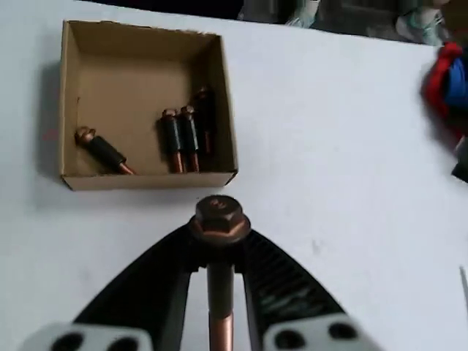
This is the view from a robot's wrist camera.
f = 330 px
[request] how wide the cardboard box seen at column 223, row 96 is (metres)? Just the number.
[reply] 0.151
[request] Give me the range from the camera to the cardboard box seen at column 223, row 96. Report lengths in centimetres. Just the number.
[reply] 33.6
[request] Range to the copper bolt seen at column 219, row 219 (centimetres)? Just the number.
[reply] 11.8
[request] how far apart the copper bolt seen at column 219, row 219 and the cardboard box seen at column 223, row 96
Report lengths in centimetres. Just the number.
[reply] 23.8
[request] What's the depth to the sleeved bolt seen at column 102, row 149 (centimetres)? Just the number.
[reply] 31.1
